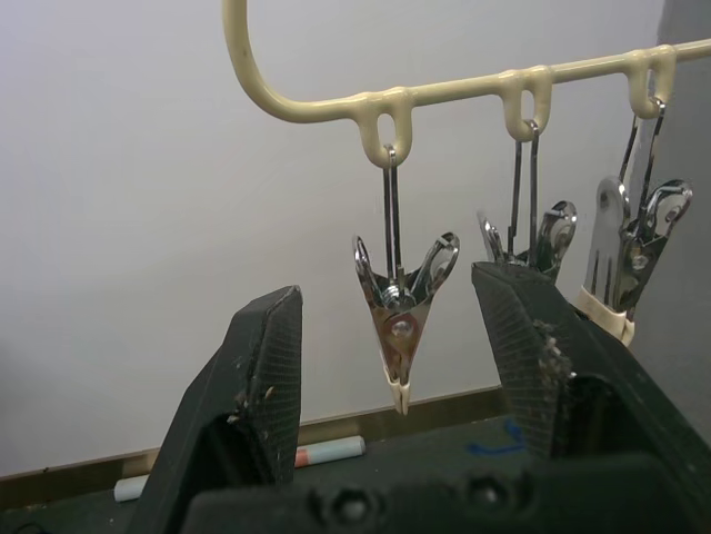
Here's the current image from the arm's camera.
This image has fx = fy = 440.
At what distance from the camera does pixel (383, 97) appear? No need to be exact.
5 in

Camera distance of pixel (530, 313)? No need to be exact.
3 in

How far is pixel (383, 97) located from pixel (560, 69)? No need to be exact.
2 in

